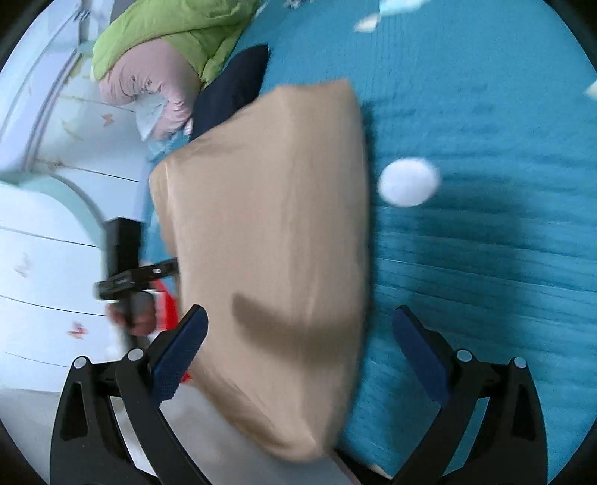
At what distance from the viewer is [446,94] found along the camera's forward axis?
4.26 inches

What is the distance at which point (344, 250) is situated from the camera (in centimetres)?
13.4

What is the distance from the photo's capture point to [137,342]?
0.596 feet

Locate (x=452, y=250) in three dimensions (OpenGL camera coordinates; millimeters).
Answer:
(88, -3, -110)

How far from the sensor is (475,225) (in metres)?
0.10

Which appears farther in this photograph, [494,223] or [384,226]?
[384,226]

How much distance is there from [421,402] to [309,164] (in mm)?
168

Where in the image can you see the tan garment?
[269, 223]

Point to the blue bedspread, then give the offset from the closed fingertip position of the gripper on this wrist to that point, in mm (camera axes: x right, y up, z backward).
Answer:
(466, 261), offset (92, 27, 26)

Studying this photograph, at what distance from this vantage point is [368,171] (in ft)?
0.51

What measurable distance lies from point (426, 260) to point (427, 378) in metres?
0.07

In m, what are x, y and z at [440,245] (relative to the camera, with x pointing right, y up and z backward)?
(0.083, -0.001, -0.116)

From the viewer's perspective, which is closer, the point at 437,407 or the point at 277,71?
the point at 437,407

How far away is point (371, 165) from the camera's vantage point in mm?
154

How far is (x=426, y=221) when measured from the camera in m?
0.12

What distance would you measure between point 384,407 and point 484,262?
117 mm

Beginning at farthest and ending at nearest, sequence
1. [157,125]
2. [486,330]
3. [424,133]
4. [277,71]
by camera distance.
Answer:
[157,125] > [277,71] > [424,133] > [486,330]

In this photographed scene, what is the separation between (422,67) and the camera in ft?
0.39

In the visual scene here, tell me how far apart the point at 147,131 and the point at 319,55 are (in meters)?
0.81
